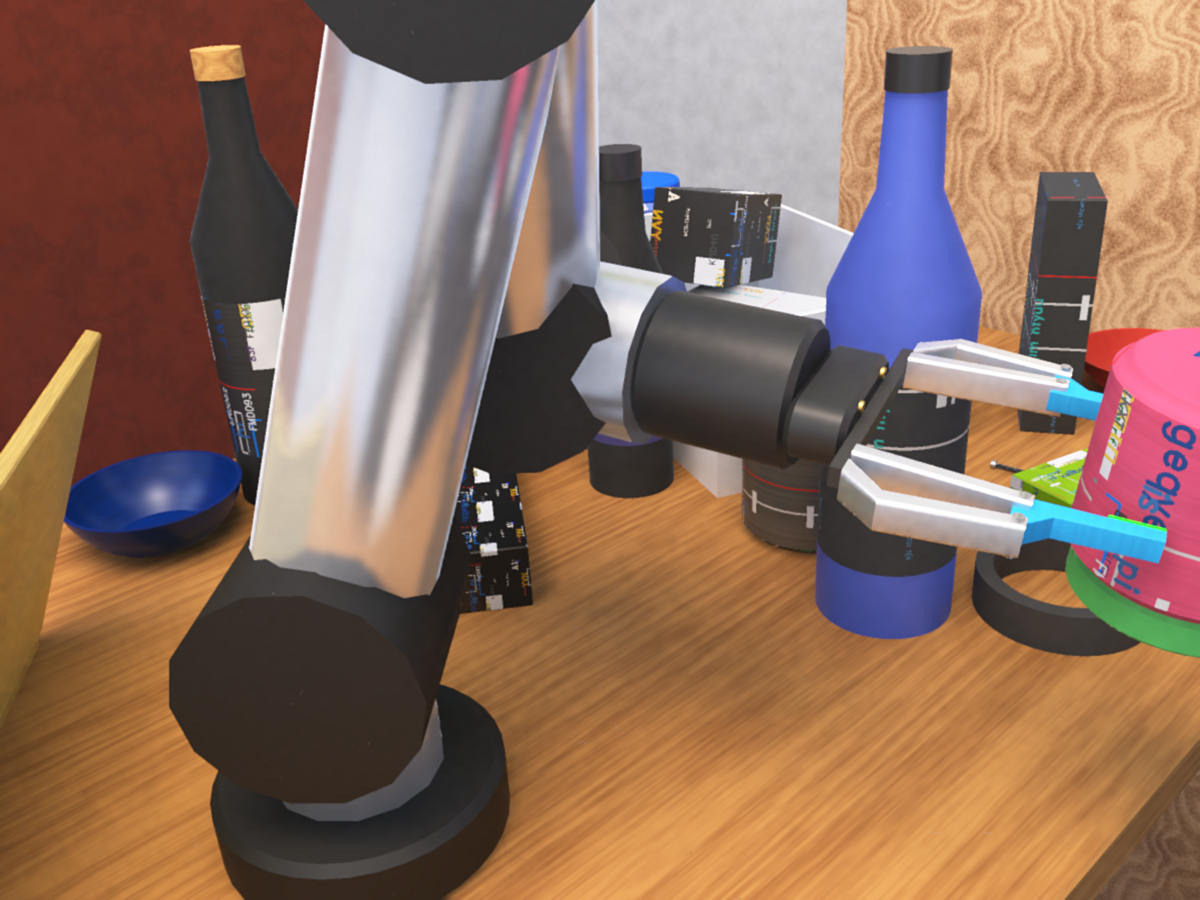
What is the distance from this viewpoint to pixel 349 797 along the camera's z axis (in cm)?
44.2

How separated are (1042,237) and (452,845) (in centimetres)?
57.5

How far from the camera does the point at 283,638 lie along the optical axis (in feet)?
1.346

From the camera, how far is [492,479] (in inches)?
28.69

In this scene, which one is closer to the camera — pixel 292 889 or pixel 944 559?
pixel 292 889

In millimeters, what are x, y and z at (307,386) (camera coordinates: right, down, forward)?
(-100, -22, 389)

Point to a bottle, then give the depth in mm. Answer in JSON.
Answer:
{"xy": [888, 311], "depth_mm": 543}

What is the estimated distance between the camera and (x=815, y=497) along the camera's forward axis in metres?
0.682

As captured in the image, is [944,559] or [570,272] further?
[944,559]

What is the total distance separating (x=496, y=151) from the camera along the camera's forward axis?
35.6 cm

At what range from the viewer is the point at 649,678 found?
23.65 inches

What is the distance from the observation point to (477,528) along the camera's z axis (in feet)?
2.205

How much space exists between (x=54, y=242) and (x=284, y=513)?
809 millimetres

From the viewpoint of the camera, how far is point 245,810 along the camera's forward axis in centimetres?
47.7

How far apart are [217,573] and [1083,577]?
51.5cm

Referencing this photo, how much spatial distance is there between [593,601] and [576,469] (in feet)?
0.572

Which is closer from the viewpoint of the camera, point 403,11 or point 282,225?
point 403,11

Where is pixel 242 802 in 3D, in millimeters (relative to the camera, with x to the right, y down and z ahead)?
(-151, 149, 482)

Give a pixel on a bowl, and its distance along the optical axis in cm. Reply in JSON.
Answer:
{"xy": [153, 502], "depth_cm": 79.3}
